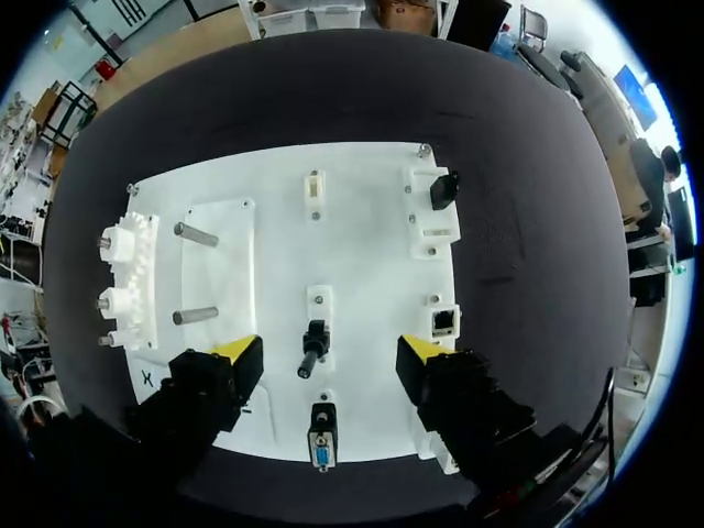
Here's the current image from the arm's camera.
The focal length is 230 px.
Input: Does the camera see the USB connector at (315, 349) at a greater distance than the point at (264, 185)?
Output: No
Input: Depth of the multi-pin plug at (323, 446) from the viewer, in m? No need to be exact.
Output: 0.10 metres, roughly.
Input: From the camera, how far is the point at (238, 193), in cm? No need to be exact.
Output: That's 16 centimetres.
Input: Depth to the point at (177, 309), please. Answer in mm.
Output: About 148 millimetres.
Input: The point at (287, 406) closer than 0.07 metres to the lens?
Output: No
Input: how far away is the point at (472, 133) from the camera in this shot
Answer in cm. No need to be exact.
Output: Somewhere near 17 centimetres.
